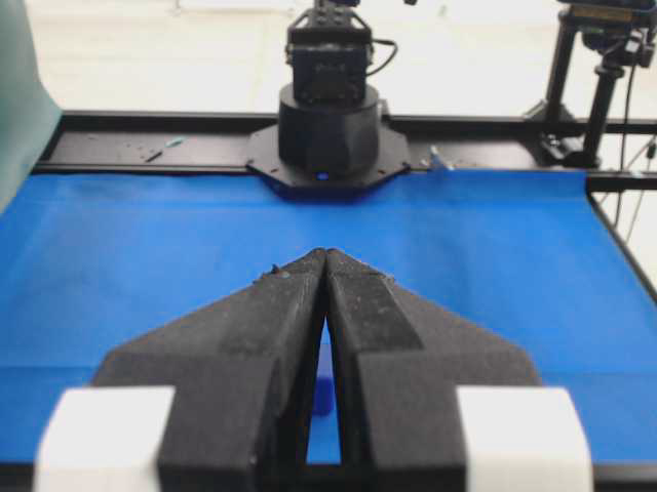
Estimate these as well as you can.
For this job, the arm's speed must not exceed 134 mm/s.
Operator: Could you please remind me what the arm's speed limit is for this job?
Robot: The arm's speed limit is 134 mm/s.
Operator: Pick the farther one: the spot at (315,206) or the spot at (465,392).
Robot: The spot at (315,206) is more distant.
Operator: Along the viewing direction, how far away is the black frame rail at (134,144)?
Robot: Around 0.912 m.
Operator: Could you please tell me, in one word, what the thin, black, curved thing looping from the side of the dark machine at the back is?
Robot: Cable
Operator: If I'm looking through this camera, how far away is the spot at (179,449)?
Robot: About 0.071 m from the camera.
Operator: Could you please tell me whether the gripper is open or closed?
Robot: Closed, or nearly so
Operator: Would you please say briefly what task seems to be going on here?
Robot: Handling a small blue object
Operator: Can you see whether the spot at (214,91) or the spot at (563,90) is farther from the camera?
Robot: That's the spot at (214,91).
